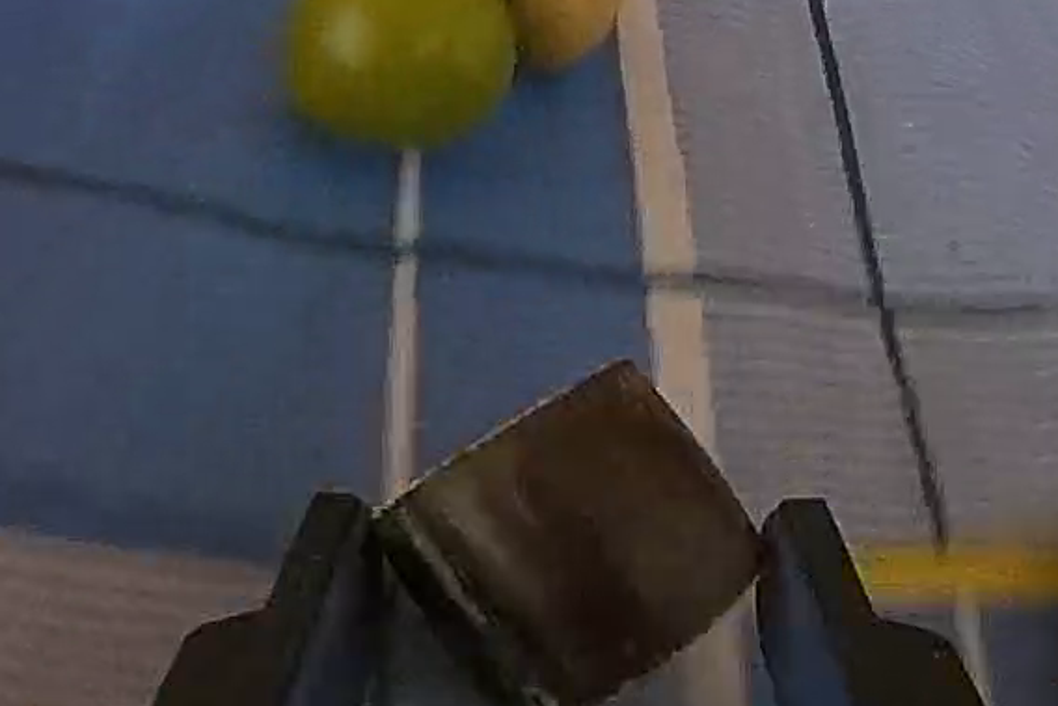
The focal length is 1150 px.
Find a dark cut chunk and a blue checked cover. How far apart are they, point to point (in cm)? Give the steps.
Dark cut chunk: pixel (570, 569), depth ≈ 10.6 cm
Blue checked cover: pixel (129, 285), depth ≈ 14.5 cm
Offset across the image ≈ 6.3 cm
Depth offset = 14.5 - 10.6 = 3.9 cm
Straight-line distance = sqrt(offset across the image^2 + depth offset^2) = sqrt(6.3^2 + 3.9^2) = 7.4 cm
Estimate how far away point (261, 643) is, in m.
0.088
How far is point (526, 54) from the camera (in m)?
0.186
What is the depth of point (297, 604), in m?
0.093
